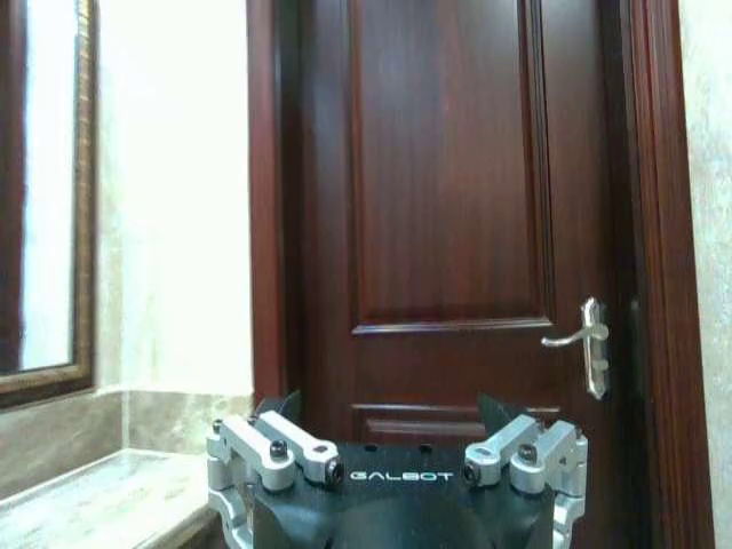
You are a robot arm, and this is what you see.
Say which is nearer to the lens: point column 177, row 102 or point column 620, row 286.
(A) point column 620, row 286
(B) point column 177, row 102
=> A
What's the distance to point column 702, row 25 from the camera position?
(A) 30.1 cm
(B) 14.5 cm
(C) 7.0 cm
(D) 62.4 cm
=> D
Estimate the camera's range to point column 287, row 269.
(A) 35.4 cm
(B) 130.1 cm
(C) 54.6 cm
(D) 84.3 cm
=> D
From where this photo was taken, how far away is point column 292, row 279?
(A) 85.6 cm
(B) 141.2 cm
(C) 51.9 cm
=> A
